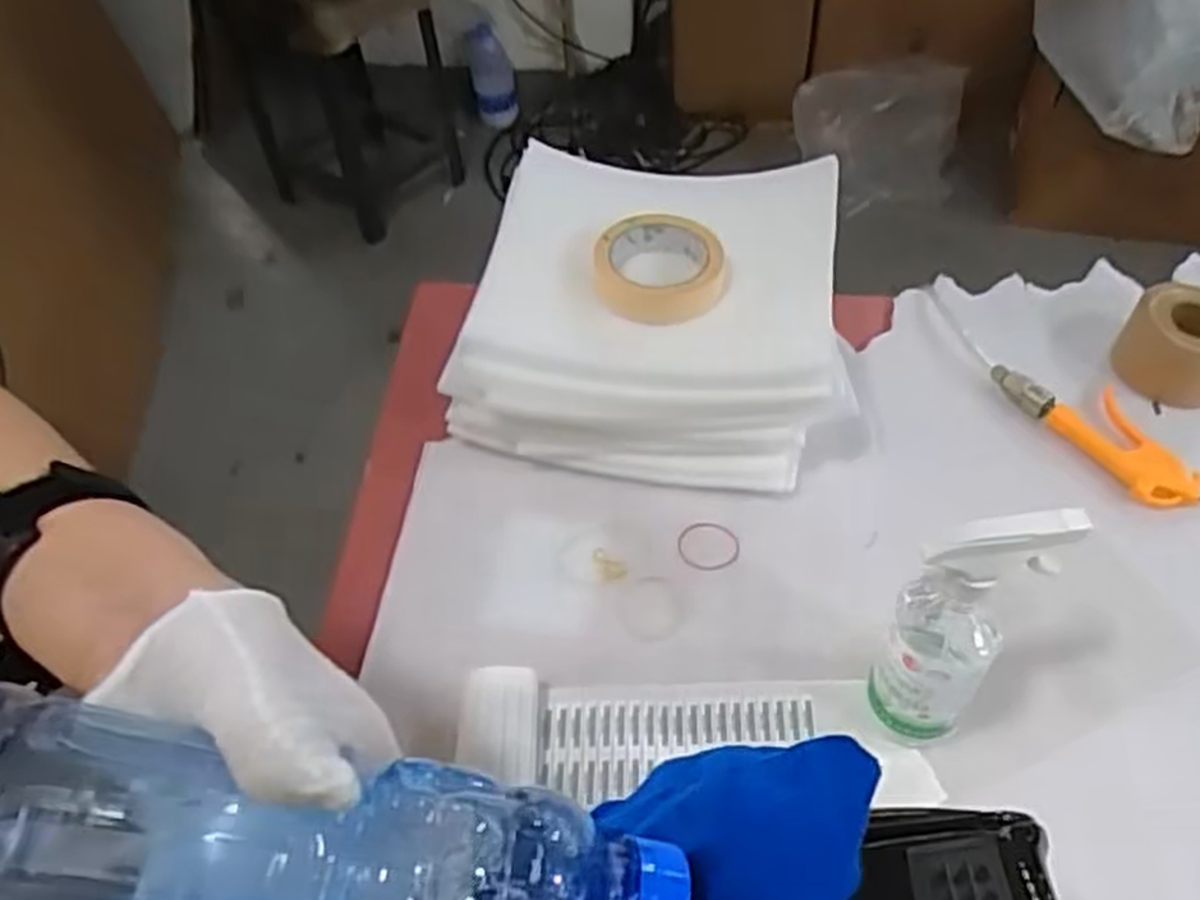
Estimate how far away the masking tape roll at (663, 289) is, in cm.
76.9
